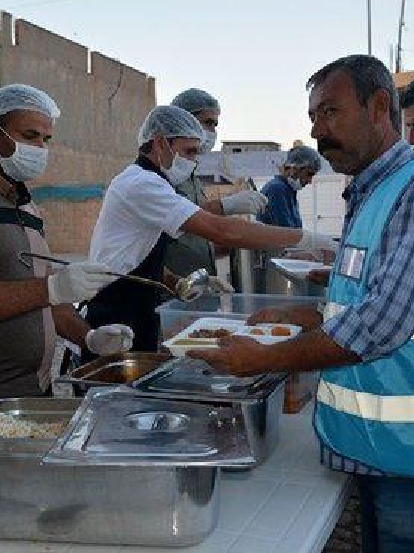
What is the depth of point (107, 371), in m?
2.31
